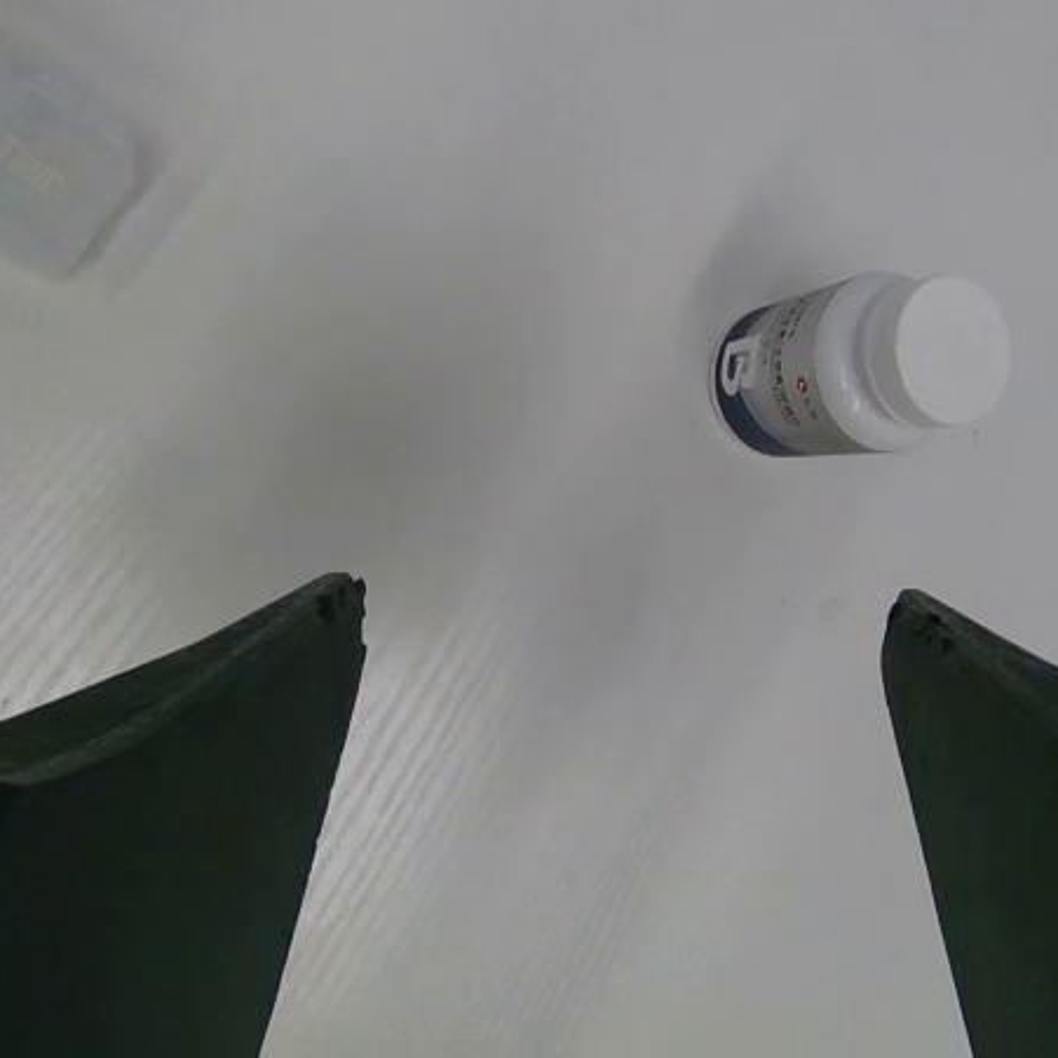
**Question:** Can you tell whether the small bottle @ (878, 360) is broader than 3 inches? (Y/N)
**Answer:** N

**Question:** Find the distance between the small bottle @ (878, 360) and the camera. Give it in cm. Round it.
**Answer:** 23 centimeters

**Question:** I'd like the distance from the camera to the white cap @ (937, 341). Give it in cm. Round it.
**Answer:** 23 centimeters

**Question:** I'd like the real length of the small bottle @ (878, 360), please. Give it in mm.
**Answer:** 90 millimeters

